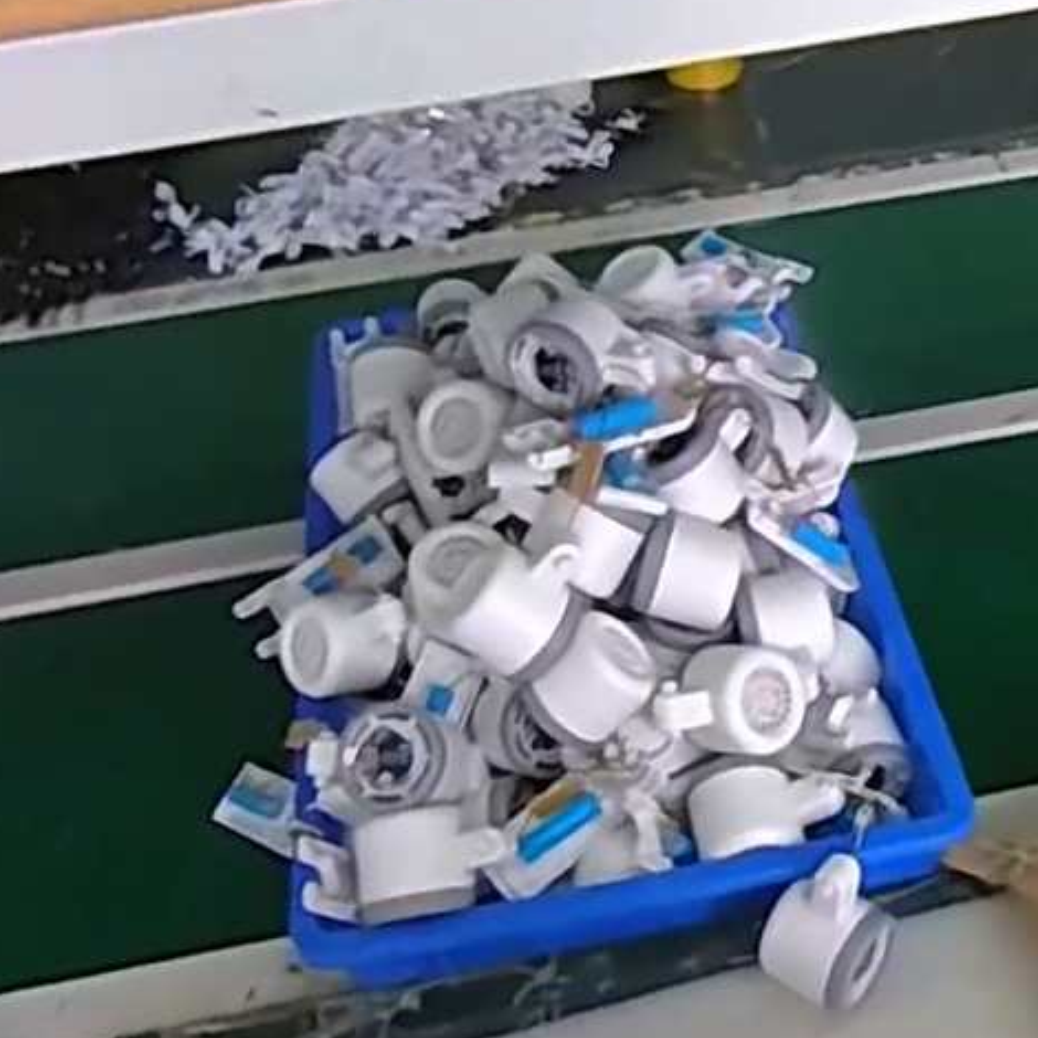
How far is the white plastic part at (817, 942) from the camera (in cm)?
68.3
